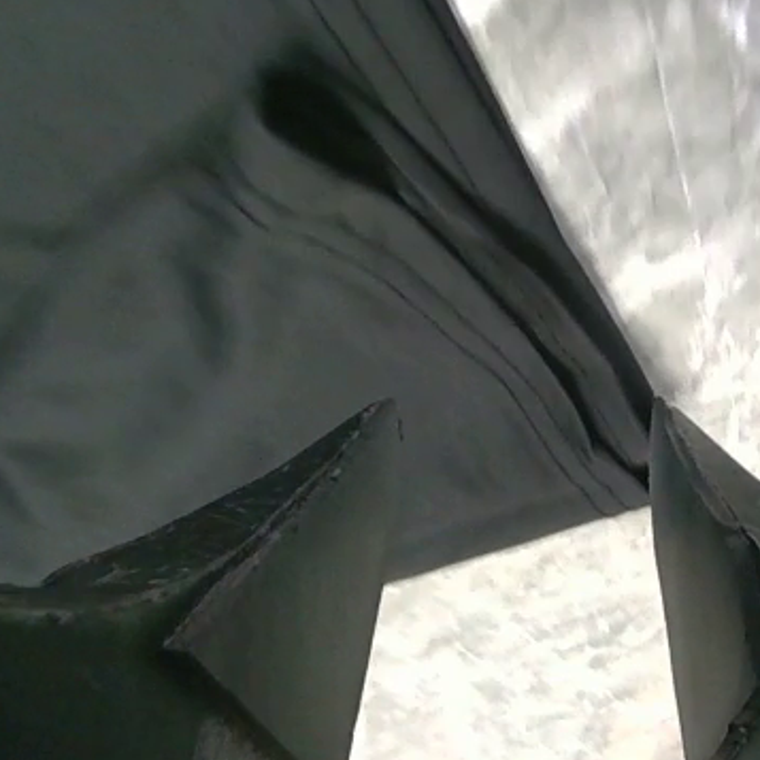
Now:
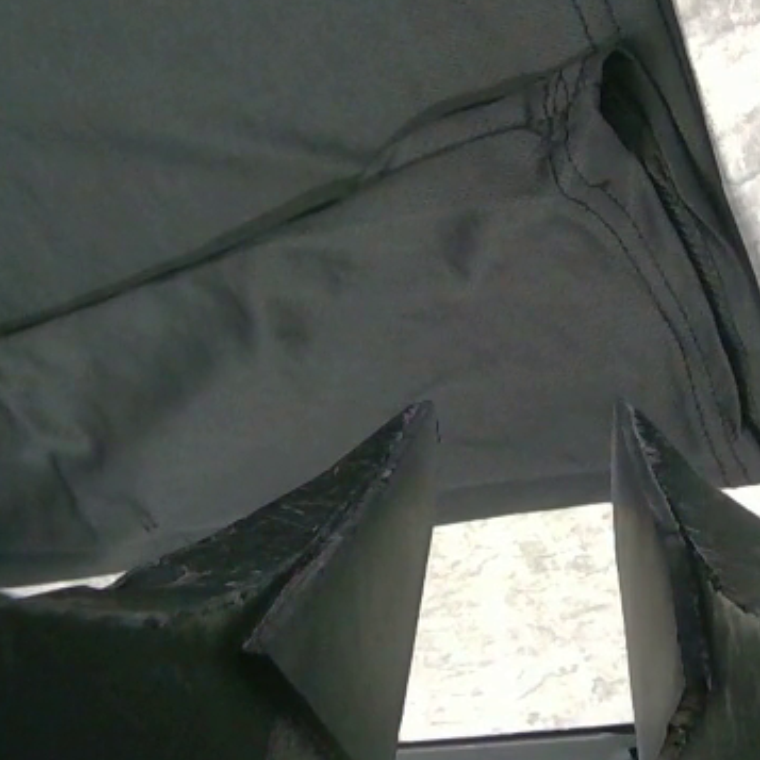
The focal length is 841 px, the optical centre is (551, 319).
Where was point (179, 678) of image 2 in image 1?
on the gripper
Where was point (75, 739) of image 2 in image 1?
on the gripper
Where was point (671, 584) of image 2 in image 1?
on the gripper
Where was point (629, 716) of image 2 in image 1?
out of view
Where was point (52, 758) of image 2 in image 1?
on the gripper
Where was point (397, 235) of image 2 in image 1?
hidden
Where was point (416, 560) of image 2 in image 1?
on the gripper
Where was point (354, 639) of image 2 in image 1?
on the gripper
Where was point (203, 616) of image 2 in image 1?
on the gripper
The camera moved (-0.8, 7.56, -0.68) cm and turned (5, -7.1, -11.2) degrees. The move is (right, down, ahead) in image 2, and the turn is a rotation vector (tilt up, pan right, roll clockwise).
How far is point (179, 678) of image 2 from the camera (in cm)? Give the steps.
In image 1: it moves with the camera, so can't triangulate
Depth by eye ≈ 5.0 cm
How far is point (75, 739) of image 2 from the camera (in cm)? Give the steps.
In image 1: it moves with the camera, so can't triangulate
Depth by eye ≈ 4.5 cm
